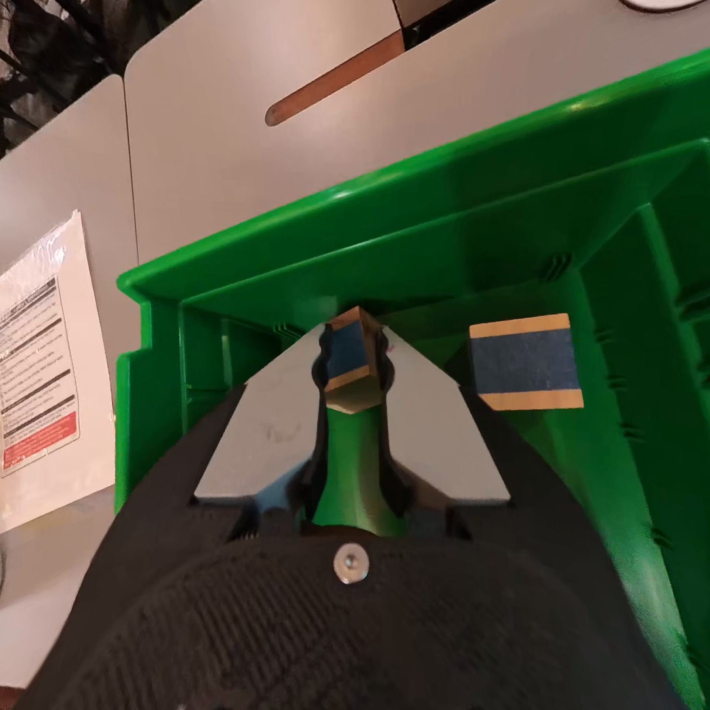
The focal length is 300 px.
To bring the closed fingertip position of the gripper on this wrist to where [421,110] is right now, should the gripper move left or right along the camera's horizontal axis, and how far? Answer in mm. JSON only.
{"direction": "right", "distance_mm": 45}

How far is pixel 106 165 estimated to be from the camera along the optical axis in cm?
30.9

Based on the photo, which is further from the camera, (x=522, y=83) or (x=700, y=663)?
(x=522, y=83)

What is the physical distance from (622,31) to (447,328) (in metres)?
0.190

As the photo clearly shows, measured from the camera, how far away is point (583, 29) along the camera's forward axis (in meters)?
0.173

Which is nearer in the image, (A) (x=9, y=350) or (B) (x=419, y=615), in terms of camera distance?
(B) (x=419, y=615)

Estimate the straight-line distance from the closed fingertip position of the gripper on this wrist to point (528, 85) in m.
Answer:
0.183

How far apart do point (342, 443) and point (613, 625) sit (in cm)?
15.3

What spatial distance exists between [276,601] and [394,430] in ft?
0.145

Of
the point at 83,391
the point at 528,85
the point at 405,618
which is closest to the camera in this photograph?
the point at 405,618

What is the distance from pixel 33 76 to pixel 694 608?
2422mm

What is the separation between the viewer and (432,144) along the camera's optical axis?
0.195 meters

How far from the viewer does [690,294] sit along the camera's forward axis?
0.098 m

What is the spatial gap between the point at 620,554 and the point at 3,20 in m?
3.791

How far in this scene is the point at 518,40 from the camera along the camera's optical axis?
0.605 ft

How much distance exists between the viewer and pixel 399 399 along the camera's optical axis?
0.089 meters

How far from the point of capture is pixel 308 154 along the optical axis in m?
0.227

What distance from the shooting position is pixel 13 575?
28.4cm

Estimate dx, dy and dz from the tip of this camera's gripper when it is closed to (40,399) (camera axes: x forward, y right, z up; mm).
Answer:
(149, -318, -60)

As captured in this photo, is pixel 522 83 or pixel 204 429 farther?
pixel 522 83

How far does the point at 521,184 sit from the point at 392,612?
11.7 centimetres

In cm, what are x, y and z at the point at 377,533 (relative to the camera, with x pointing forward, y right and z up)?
(17.8, 1.3, -10.7)

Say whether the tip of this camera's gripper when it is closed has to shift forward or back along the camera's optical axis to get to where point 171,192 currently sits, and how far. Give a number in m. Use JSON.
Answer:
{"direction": "forward", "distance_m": 0.120}

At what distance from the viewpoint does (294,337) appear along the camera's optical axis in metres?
0.204

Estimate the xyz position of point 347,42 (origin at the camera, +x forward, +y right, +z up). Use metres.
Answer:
(0.228, -0.006, 0.239)

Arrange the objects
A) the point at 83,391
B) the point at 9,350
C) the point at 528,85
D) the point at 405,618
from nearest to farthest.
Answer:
1. the point at 405,618
2. the point at 528,85
3. the point at 83,391
4. the point at 9,350

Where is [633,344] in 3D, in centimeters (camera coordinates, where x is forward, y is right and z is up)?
(12.7, 11.9, 0.5)
